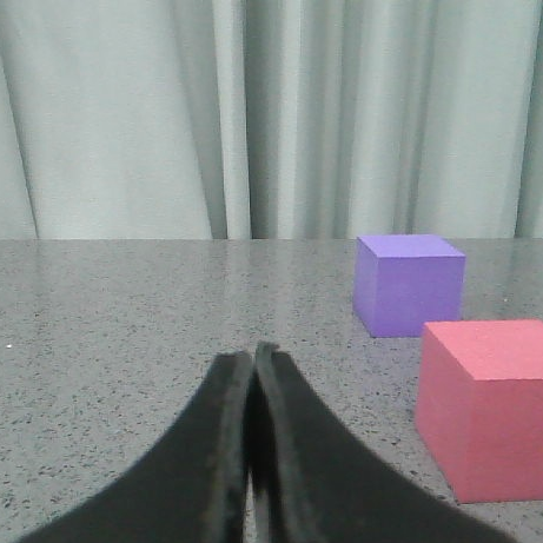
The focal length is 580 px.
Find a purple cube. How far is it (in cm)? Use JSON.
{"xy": [410, 284], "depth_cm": 39.6}
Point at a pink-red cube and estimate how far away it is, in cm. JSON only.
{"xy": [512, 405], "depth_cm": 23.6}
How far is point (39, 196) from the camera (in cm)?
65.5
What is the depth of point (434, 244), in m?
0.422
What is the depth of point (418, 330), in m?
0.407
